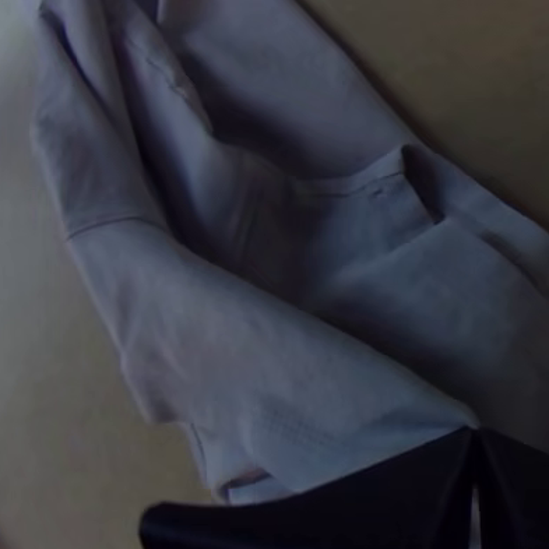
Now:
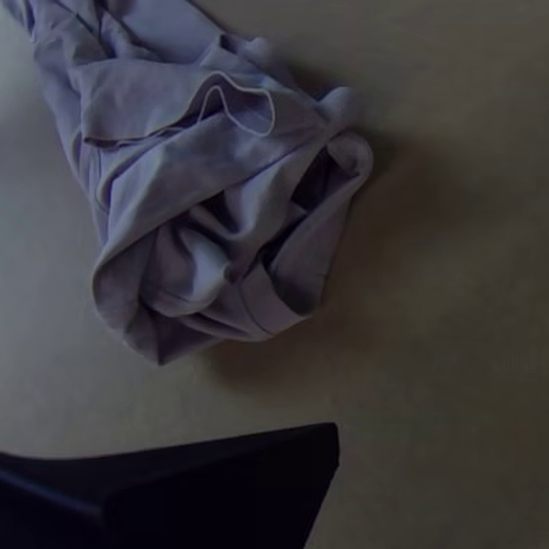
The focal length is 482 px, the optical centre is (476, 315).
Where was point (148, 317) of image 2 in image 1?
moved
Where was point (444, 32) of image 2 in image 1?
out of view
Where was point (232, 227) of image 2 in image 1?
moved
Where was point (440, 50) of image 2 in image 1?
out of view
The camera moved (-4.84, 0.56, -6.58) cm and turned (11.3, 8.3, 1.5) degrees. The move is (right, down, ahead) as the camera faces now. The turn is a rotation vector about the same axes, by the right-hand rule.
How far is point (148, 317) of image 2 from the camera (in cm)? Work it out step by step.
Match in image 1: it moved, so can't triangulate
Depth by eye ≈ 19.7 cm
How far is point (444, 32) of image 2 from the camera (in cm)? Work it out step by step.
Match in image 1: out of view, so can't triangulate
Depth by eye ≈ 29.0 cm
